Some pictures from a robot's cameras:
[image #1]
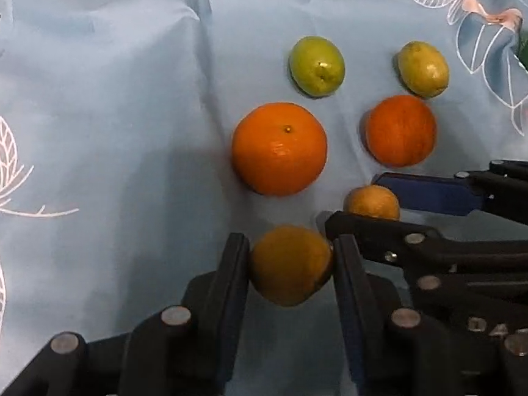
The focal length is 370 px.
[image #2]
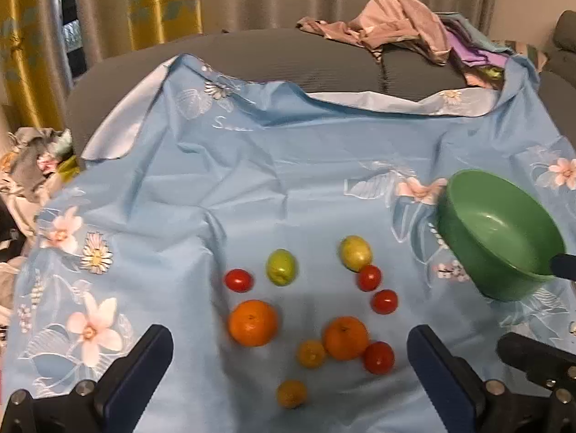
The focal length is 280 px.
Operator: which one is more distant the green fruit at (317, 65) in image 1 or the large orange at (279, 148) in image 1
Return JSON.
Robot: {"answer": "green fruit"}
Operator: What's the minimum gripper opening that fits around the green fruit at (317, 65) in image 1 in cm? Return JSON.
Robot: {"answer_cm": 3.8}
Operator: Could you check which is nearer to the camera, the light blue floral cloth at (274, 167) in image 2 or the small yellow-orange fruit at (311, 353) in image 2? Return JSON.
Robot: {"answer": "small yellow-orange fruit"}
